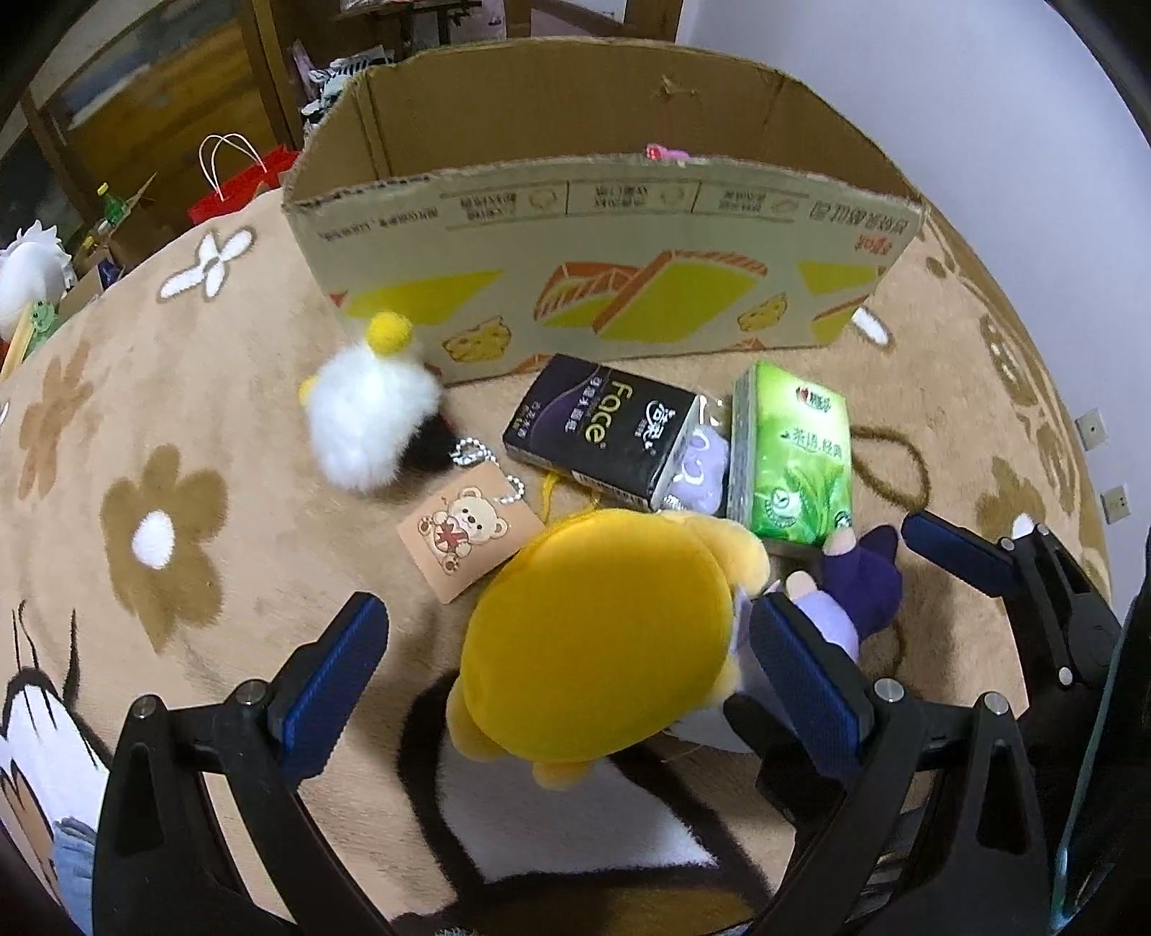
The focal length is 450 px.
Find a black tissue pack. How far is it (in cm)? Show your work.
Pixel: (603, 433)
Edge pixels: (582, 485), (629, 372)
Size in the image = √((629 − 582)² + (485 − 372)²) = 122 px
Real size ≈ 4.6 cm
Depth = focal length × real size / size in the image = 450 × 4.6 / 122 = 17.0 cm
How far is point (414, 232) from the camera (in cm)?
10.8
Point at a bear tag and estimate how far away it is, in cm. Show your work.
Pixel: (467, 541)
Edge pixels: (414, 561), (513, 477)
Size in the image = √((513 − 414)² + (561 − 477)²) = 130 px
Real size ≈ 5.2 cm
Depth = focal length × real size / size in the image = 450 × 5.2 / 130 = 18.0 cm
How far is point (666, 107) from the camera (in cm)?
18.7
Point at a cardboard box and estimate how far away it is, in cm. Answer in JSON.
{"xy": [603, 289], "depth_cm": 15.0}
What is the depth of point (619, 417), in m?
0.156
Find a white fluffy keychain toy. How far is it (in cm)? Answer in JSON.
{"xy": [367, 425], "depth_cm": 13.5}
